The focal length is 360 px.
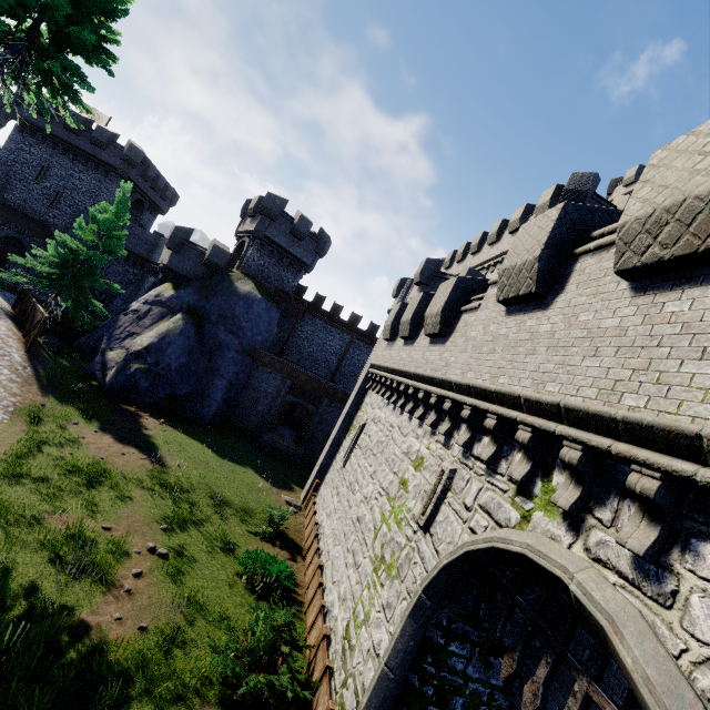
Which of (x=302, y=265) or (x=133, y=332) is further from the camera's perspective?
(x=302, y=265)

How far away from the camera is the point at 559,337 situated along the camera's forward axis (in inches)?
225

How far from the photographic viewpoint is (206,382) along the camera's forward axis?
23.8m

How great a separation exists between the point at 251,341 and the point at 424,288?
13268 millimetres

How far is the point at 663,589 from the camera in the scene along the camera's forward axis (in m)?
3.39

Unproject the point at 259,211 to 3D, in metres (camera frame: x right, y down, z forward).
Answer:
(-7.67, -11.48, 28.36)

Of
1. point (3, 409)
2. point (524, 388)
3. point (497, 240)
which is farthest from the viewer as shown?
point (497, 240)

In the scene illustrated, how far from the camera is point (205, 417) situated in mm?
23359

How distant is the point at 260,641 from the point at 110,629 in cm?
331

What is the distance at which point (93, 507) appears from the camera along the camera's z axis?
11.3 metres

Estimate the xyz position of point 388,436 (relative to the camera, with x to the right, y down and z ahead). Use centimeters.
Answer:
(119, 288, 1252)

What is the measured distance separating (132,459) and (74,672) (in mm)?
9424

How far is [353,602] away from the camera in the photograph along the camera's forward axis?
909cm

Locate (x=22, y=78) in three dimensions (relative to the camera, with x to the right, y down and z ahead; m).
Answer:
(-12.89, -10.74, 13.77)

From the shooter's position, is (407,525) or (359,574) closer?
(407,525)

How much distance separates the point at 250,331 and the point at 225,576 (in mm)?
17593

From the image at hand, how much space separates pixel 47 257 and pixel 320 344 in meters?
20.1

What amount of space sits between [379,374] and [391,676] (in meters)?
11.1

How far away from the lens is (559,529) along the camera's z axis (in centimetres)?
469

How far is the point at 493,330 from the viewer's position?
7941mm

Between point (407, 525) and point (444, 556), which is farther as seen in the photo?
point (407, 525)

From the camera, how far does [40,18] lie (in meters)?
13.2

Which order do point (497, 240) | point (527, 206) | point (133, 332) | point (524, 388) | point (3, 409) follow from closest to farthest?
point (524, 388), point (3, 409), point (133, 332), point (527, 206), point (497, 240)
